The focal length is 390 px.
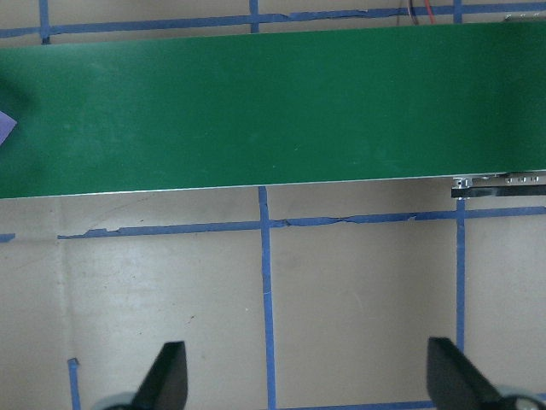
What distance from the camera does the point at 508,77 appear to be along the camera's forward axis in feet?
1.308

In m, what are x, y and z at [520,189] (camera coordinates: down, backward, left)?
(-0.016, -0.419, -0.260)

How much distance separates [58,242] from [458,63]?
1.619 feet

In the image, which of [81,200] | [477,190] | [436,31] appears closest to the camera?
[436,31]

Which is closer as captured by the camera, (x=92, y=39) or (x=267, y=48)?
(x=267, y=48)

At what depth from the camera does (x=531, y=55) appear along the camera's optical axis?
397 mm

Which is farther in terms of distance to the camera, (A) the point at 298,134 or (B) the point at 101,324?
(B) the point at 101,324

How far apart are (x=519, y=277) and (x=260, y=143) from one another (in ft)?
1.199

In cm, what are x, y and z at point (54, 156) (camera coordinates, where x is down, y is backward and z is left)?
(-4.8, -39.9, 22.5)

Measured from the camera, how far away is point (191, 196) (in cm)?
47.7

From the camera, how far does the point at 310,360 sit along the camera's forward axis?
49.7 cm

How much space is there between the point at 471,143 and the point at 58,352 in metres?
0.540

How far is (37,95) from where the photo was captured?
395 millimetres

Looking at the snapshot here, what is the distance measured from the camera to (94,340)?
0.491 metres

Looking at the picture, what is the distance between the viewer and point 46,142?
39.8cm

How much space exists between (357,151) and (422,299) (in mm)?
219

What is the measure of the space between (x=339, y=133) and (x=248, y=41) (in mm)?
128

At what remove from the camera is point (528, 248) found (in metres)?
0.488

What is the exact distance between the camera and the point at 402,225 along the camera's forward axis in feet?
1.585

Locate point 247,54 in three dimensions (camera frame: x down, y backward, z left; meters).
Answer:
(-0.150, -0.393, 0.028)

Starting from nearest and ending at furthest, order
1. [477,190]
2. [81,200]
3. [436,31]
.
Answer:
[436,31]
[477,190]
[81,200]

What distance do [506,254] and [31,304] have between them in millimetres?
591

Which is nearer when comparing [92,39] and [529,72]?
[529,72]
